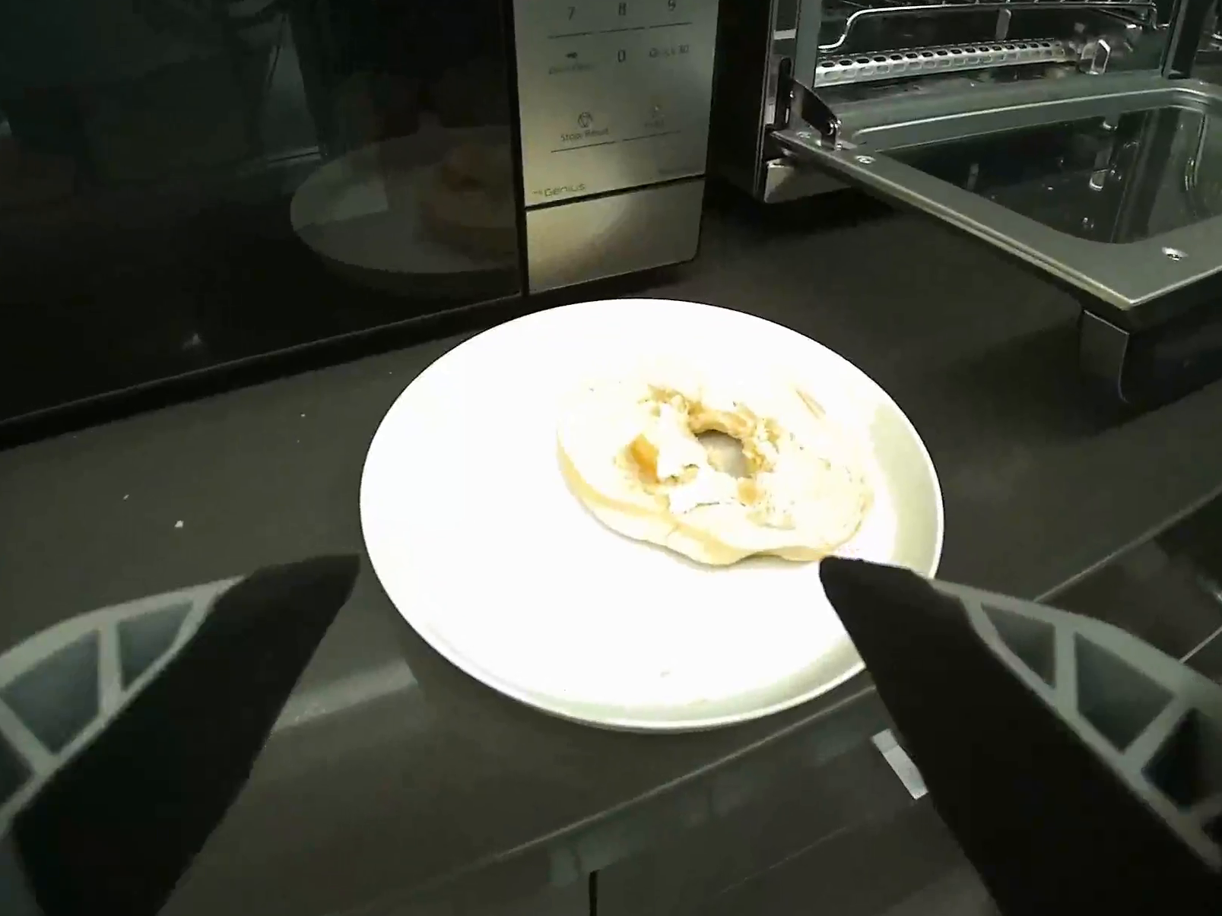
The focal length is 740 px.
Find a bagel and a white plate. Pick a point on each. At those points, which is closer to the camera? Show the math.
Bagel: pixel (645, 459), depth ≈ 23.2 cm
White plate: pixel (598, 627), depth ≈ 21.0 cm
Comparison: 21.0 < 23.2
Closer: white plate
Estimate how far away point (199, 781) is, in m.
0.076
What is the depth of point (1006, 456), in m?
0.267
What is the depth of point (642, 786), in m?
0.178
